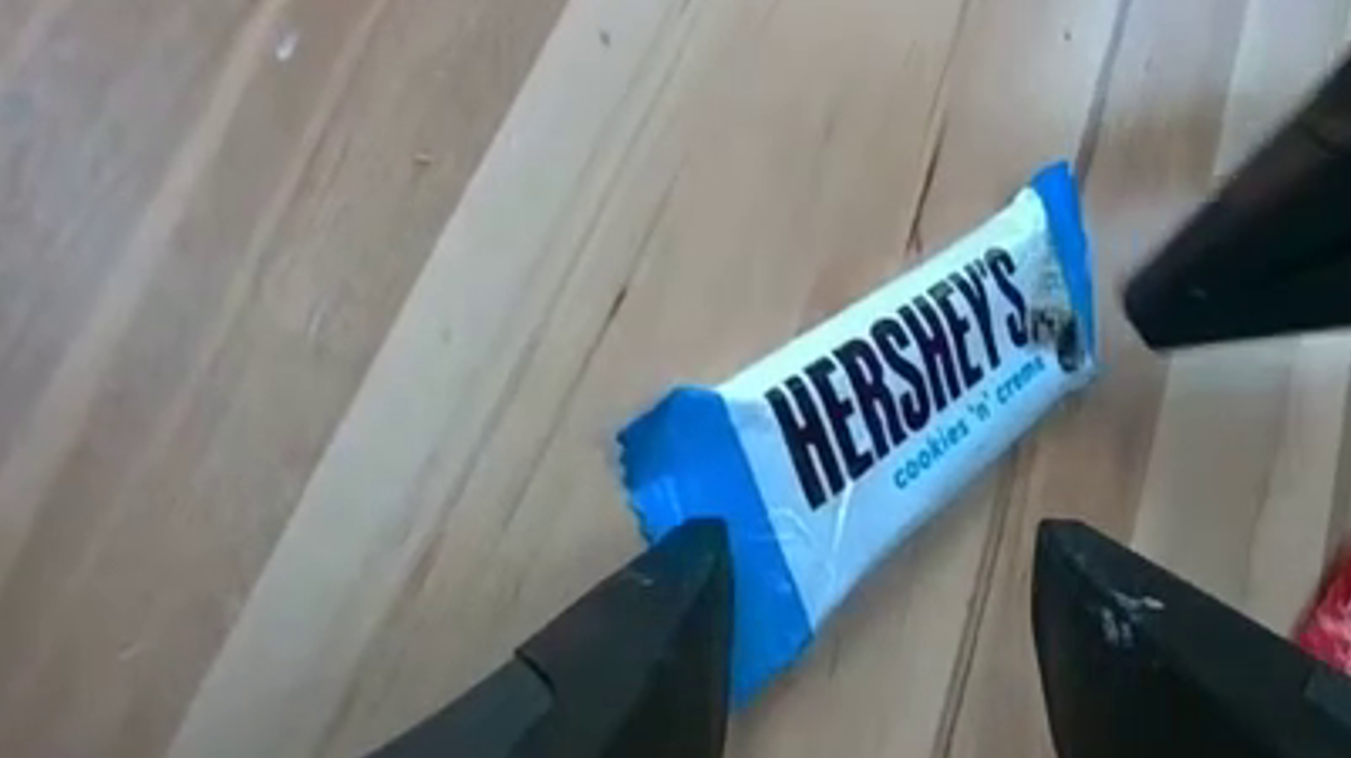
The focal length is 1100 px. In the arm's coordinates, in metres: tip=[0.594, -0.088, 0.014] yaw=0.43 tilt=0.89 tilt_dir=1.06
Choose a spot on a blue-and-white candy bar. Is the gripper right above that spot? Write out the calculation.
Blue-and-white candy bar: pixel (870, 429)
Spot straight below the gripper: (779, 572)
Gap right in the picture ≈ 0.015 m
Gap up in the picture ≈ 0.017 m
Picture right, in the arm's axes = (cos(yaw), sin(yaw)) = (cos(0.43), sin(0.43)) = (0.909, 0.417)
Picture up, in the arm's axes = (-sin(yaw), cos(yaw)) = (-0.417, 0.909)
Move = gap right × picture right + gap up × picture up = 0.015 × (0.909, 0.417) + 0.017 × (-0.417, 0.909) = (0.007, 0.022) m
New position = tip + move = (0.594, -0.088) + (0.007, 0.022) = (0.601, -0.066) m
Length of the move = √(0.007² + 0.022²) = 0.023 m
Lined up (within 0.02 m)? 0.023 ≥ 0.02, so no
